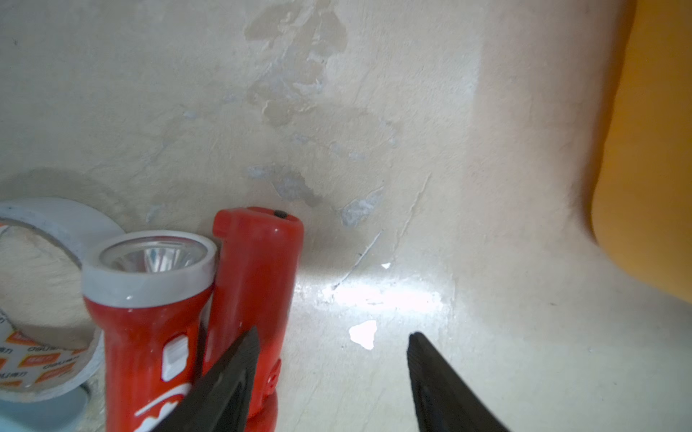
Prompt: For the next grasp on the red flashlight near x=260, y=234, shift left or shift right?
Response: left

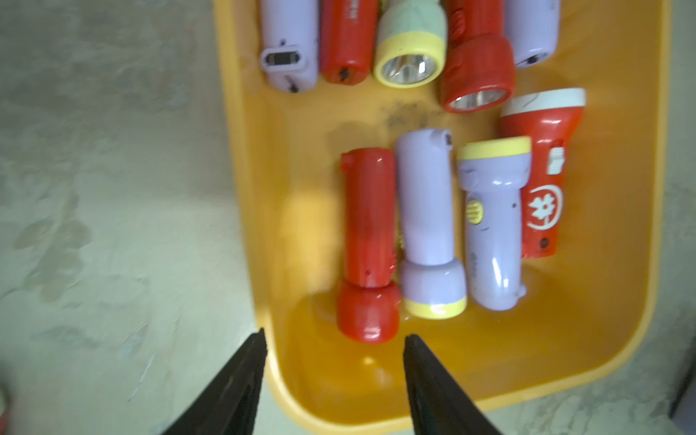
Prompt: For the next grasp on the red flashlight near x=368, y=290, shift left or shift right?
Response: right

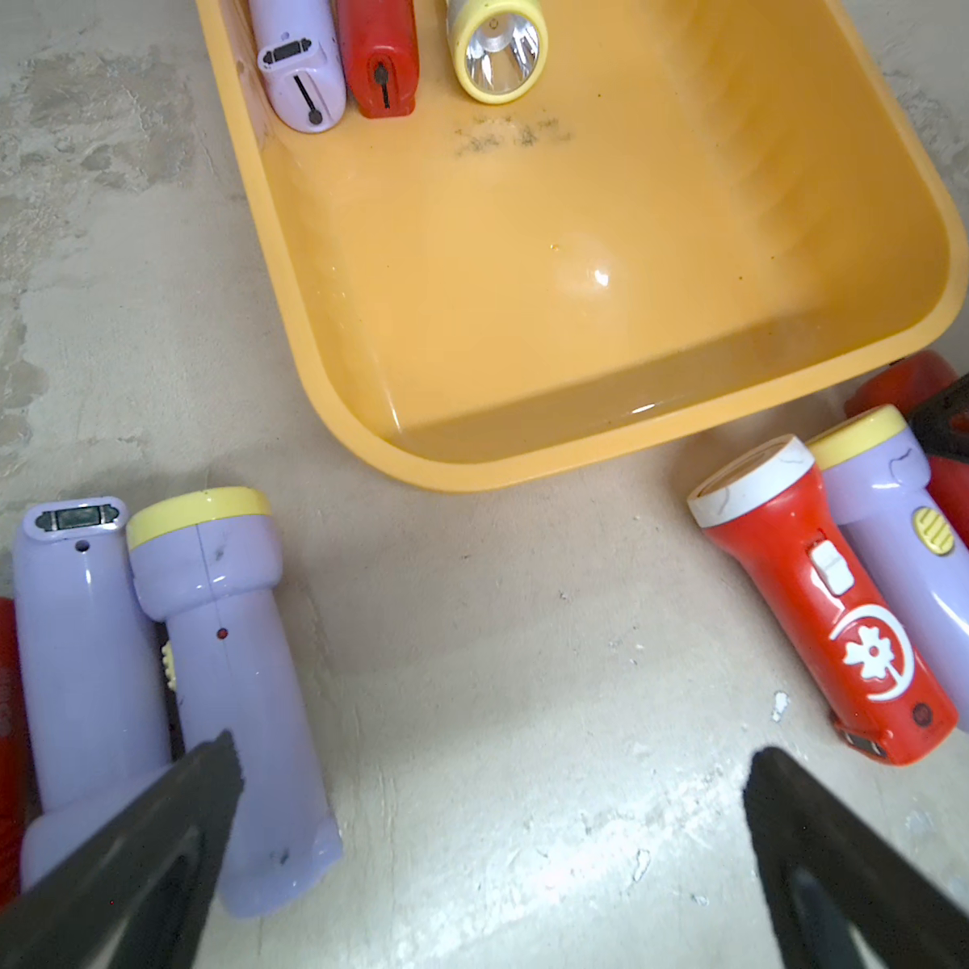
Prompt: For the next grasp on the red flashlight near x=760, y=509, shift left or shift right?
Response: right

